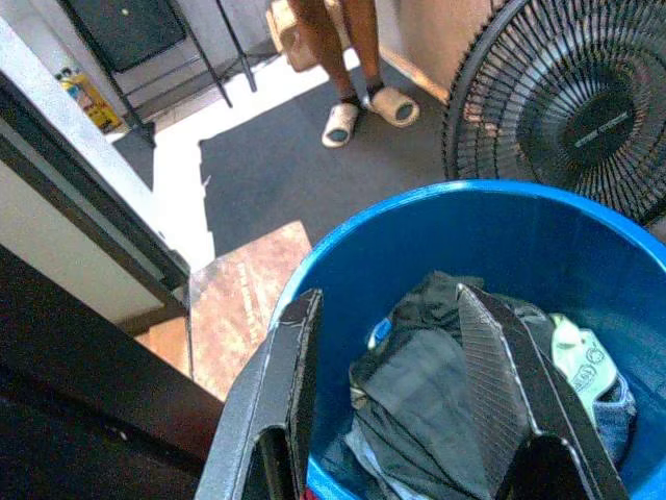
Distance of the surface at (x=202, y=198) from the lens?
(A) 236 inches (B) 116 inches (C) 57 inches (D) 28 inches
(C)
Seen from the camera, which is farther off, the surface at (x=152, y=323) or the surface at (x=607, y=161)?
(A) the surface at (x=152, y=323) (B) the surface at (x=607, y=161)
(A)
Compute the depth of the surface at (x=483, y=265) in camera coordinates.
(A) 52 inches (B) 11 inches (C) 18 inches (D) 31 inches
(C)
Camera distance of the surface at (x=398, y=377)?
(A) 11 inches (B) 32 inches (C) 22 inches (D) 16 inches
(D)
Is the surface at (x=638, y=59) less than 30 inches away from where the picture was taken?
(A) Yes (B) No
(A)
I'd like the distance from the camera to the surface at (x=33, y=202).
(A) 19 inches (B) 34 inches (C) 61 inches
(B)
